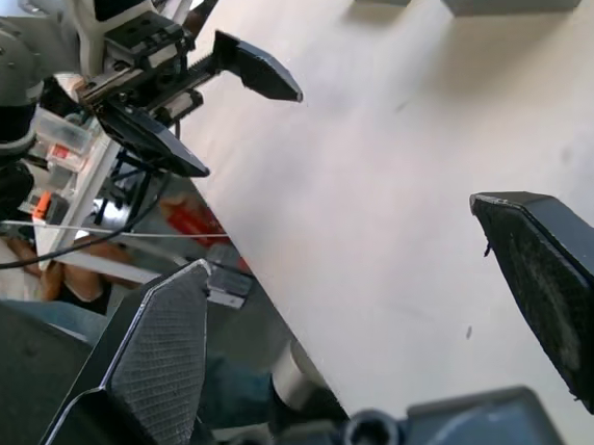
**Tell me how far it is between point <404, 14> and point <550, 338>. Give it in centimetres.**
30.5

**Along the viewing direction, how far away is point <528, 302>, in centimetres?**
8.0

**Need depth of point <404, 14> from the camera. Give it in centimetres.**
31.4

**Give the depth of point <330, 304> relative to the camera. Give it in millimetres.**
261

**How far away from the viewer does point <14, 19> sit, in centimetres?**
26.1

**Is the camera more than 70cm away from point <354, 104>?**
nope

